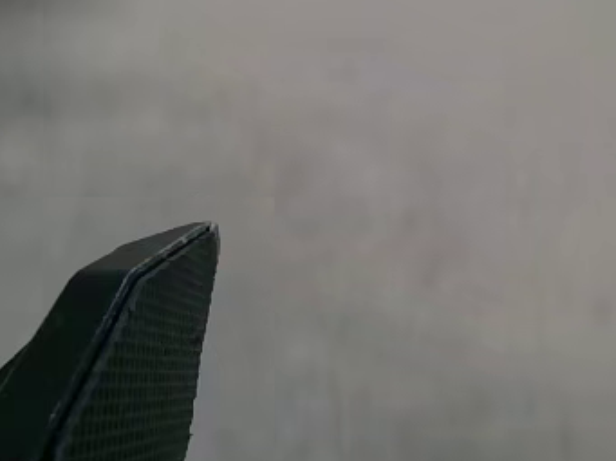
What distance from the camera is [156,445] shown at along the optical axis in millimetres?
82

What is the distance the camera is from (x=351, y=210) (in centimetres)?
22.0

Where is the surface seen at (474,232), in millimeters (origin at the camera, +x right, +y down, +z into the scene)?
(49, 0, 210)

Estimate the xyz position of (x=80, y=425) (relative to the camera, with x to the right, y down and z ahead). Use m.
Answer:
(-0.020, 0.017, 0.066)

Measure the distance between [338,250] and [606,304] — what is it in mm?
76

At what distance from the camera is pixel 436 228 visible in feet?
0.696

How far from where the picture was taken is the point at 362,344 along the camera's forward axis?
18.8 cm

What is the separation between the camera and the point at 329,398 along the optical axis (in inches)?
7.03

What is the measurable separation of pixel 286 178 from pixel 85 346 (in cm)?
16.6

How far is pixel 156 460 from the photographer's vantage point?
3.20 inches

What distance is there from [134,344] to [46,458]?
0.016 m

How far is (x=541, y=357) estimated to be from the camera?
17.7cm

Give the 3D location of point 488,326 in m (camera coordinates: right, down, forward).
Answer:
(0.048, 0.025, 0.187)

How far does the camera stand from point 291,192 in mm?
228

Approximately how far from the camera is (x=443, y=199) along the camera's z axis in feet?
0.719
